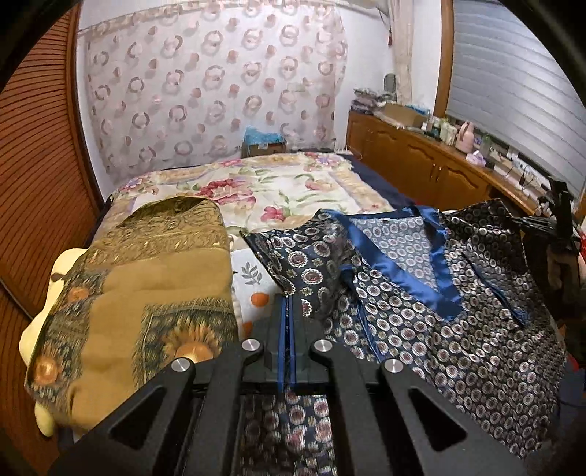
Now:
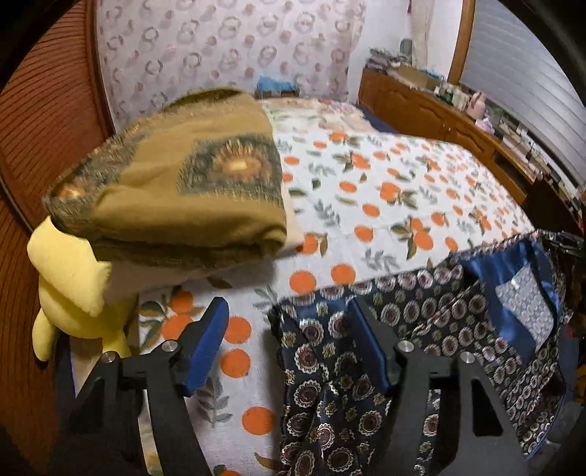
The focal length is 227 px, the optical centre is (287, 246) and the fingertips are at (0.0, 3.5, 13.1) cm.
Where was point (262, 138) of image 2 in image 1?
[215, 304]
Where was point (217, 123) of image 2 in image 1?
[170, 274]
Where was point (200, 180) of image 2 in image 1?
[154, 375]
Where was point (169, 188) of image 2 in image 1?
[126, 387]
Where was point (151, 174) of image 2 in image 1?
[107, 361]
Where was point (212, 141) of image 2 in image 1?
[164, 309]
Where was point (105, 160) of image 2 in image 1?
[66, 323]
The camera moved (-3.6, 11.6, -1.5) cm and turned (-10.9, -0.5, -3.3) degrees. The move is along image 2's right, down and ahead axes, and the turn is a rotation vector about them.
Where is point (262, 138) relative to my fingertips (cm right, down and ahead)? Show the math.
Same point in image 1: (215, 304)
Lens distortion: too large to triangulate
Estimated depth ≈ 20.3 cm
Right of the camera ≈ -2.5 cm
Down from the camera ≈ -10.6 cm
Offset = (right, down, depth) - fingertips = (-2.5, -10.6, 20.3) - (0.0, 3.5, 13.1) = (-2.5, -14.1, 7.2) cm
Is that point where the fingertips would close? no
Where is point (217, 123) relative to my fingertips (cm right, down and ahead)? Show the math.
Same point in image 1: (170, 274)
Lens distortion: too large to triangulate
Estimated depth ≈ 21.5 cm
Right of the camera ≈ -7.7 cm
Down from the camera ≈ -13.6 cm
Offset = (right, down, depth) - fingertips = (-7.7, -13.6, 21.5) - (0.0, 3.5, 13.1) = (-7.7, -17.1, 8.4) cm
Is that point where the fingertips would close? no
